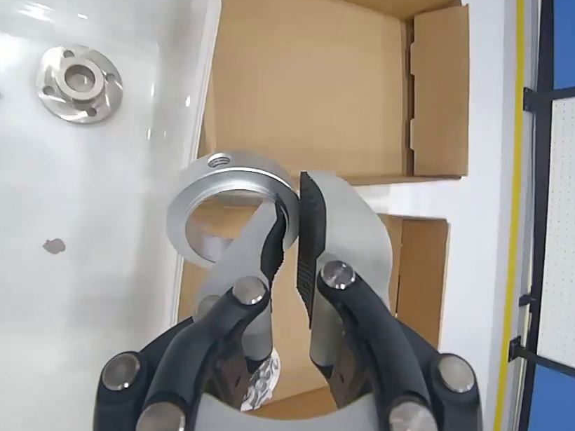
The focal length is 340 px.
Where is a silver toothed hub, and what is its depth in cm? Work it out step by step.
Location: (78, 85)
Edge pixels: (79, 45), (79, 122)
Span in the image = 122 - 45 = 77 px
True span ≈ 5.7 cm
Distance = focal length · true span / span in the image = 340 · 5.7 / 77 = 25.2 cm
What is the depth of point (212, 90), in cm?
22.2
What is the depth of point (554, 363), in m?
1.73
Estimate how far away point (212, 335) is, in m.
0.07
